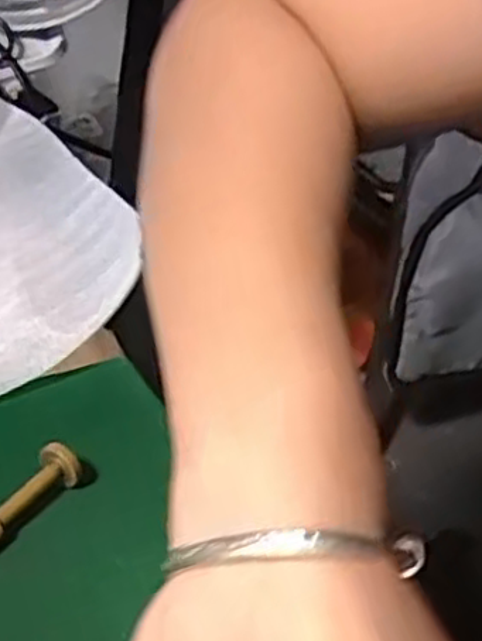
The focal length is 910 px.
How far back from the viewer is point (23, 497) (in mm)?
282

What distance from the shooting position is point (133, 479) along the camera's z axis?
307 mm

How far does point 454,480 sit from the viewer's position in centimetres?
149.9

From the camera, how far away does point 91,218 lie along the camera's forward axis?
1.213 ft

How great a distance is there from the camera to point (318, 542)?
190 mm

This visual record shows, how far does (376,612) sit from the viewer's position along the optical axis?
0.606 feet

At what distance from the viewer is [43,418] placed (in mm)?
321

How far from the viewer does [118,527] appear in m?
0.291

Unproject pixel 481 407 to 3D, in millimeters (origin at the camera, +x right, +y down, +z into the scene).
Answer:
(391, 146, 1530)

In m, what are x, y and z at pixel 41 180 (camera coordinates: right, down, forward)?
(-0.085, -0.059, 0.390)

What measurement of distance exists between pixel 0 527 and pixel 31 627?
33mm

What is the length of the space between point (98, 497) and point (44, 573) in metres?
0.035

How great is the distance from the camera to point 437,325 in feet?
3.912

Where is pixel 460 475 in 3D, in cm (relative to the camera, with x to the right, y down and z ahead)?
(35.3, 25.4, 150.2)

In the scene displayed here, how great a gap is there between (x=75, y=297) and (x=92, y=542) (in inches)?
4.04
